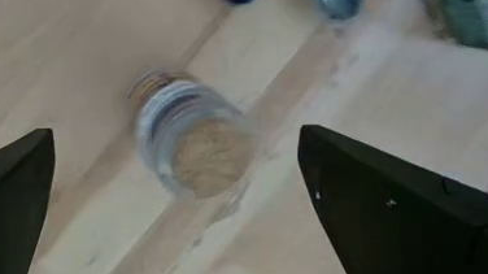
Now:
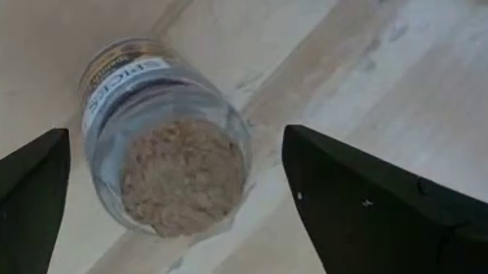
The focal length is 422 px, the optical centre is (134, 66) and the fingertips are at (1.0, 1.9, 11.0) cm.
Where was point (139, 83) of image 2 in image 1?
[177, 98]
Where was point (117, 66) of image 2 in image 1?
[160, 87]
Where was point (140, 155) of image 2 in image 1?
[185, 141]
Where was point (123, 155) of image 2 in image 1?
[172, 142]
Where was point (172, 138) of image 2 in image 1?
[204, 130]
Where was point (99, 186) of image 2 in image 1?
[157, 163]
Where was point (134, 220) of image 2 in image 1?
[180, 185]
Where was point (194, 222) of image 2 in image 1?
[218, 186]
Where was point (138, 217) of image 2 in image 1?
[183, 183]
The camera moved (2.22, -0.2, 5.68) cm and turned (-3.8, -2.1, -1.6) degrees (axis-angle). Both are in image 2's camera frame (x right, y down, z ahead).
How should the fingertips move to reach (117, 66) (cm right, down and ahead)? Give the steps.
In image 1: (160, 87)
Lens distortion: small
Without the rotation = (160, 87) rotated by (3.8, 2.1, 1.6) degrees = (175, 60)
Shift in x = 175 - 117 = 58 px
Pixels from centre = 175 - 134 = 41 px
Depth = (focal length * move right - pixels from centre * move ahead) / shift = (422 * 2.22 - 41 * 5.68) / 58 = (936.84 - 232.88) / 58 = 703.96 / 58 = 12.1 cm
Right of the camera = (x - centre x) * depth / focal length = (117 - 134) * 12.1 / 422 = -0.5 cm
Down from the camera = (y - centre y) * depth / focal length = (66 - 66) * 12.1 / 422 = 0.0 cm
Offset = (right, down, depth) - fingertips = (-0.5, 0.0, 12.1) - (1.0, 1.9, 11.0) = (-1.5, -1.9, 1.1) cm
Between the fingers? no
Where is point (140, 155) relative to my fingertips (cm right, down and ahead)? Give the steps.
In image 1: (185, 141)
Lens distortion: small
Without the rotation = (185, 141) rotated by (3.8, 2.1, 1.6) degrees = (198, 114)
Shift in x = 198 - 140 = 58 px
Pixels from centre = 198 - 134 = 64 px
Depth = (focal length * move right - pixels from centre * move ahead) / shift = (422 * 2.22 - 64 * 5.68) / 58 = (936.84 - 363.52) / 58 = 573.32 / 58 = 9.9 cm
Right of the camera = (x - centre x) * depth / focal length = (140 - 134) * 9.9 / 422 = 0.1 cm
Down from the camera = (y - centre y) * depth / focal length = (155 - 66) * 9.9 / 422 = 2.1 cm
Offset = (right, down, depth) - fingertips = (0.1, 2.1, 9.9) - (1.0, 1.9, 11.0) = (-0.9, 0.2, -1.1) cm
Between the fingers? yes
